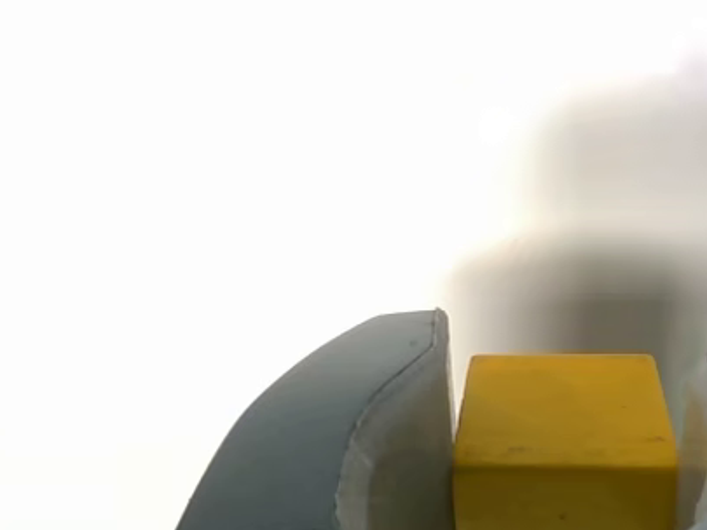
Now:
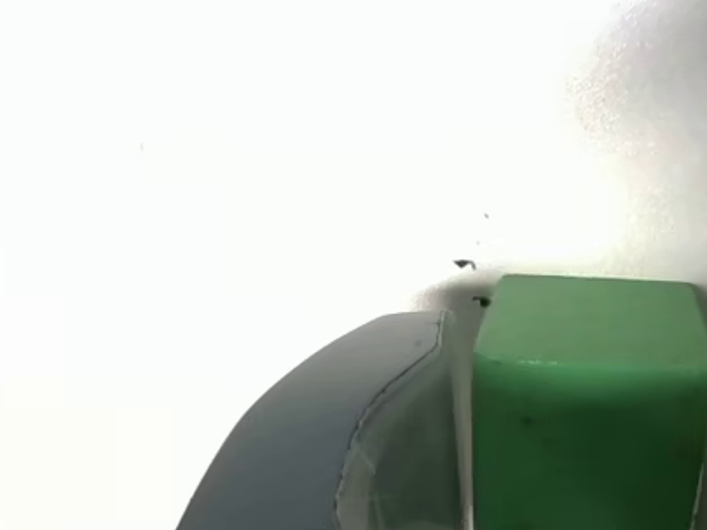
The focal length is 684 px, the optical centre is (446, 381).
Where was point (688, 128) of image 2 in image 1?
out of view
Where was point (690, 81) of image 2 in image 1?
out of view
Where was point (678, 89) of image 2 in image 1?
out of view
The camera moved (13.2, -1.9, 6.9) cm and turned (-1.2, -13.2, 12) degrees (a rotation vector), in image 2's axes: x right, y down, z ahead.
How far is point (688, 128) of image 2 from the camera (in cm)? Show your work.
Same point in image 1: out of view, so can't triangulate
Estimated depth ≈ 12.5 cm
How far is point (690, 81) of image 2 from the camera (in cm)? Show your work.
Same point in image 1: out of view, so can't triangulate
Estimated depth ≈ 12.1 cm
